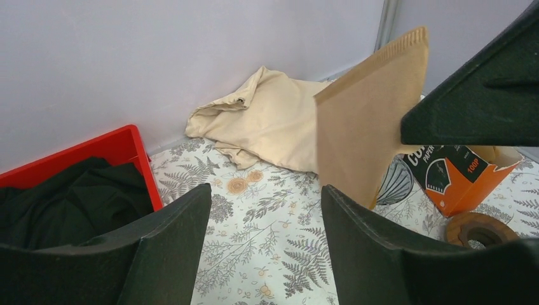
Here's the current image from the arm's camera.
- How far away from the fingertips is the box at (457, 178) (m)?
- 0.381 m.
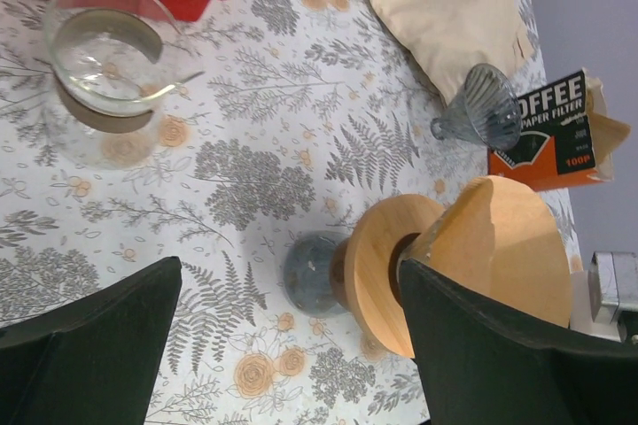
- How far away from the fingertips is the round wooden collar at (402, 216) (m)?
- 0.155 m.
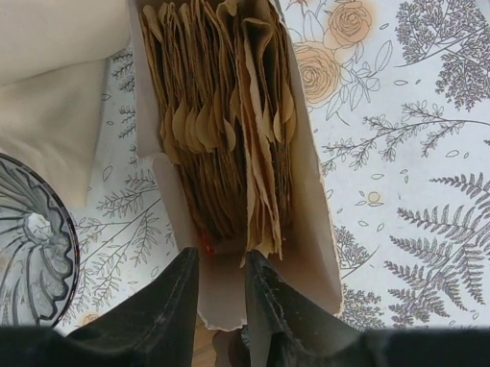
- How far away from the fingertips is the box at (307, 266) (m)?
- 0.047 m.
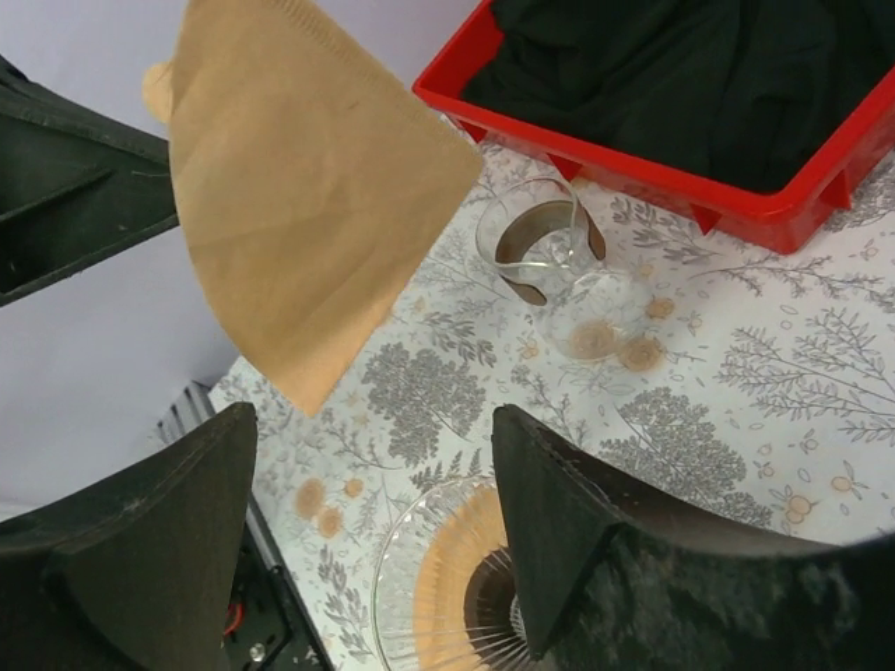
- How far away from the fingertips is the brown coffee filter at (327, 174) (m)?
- 0.084 m.
